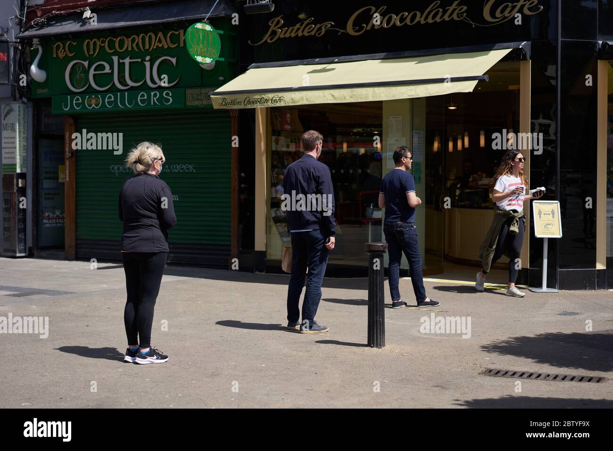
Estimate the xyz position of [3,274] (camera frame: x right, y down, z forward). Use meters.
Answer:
(-4.94, 0.81, 12.65)

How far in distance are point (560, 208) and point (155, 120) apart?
738 cm

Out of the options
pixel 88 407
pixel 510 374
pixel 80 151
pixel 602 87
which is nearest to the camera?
pixel 88 407

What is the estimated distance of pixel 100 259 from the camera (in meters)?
14.9

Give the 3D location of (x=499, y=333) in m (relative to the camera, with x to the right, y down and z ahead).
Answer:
(1.96, 1.09, 7.87)

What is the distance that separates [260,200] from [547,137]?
4682mm

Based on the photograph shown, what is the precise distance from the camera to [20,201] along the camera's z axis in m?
15.3

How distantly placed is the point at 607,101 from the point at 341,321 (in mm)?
5137

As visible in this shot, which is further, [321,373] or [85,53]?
[85,53]

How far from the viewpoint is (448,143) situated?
14945 millimetres

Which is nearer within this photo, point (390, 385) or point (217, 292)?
point (390, 385)

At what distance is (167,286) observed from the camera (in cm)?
1130

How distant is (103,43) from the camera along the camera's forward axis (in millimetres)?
14328

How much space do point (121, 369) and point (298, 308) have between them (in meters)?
2.14

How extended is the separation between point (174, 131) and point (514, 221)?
21.6 feet

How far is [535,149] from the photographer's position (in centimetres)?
1055

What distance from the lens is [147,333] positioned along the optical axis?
21.7ft

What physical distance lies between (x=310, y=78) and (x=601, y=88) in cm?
409

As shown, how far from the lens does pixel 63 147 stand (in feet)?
52.1

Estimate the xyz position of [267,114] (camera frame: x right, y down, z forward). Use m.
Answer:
(-0.64, -1.82, 12.76)

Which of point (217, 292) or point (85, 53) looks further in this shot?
point (85, 53)

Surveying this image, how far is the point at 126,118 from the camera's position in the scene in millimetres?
14516

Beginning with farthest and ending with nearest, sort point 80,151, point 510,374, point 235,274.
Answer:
point 80,151 → point 235,274 → point 510,374
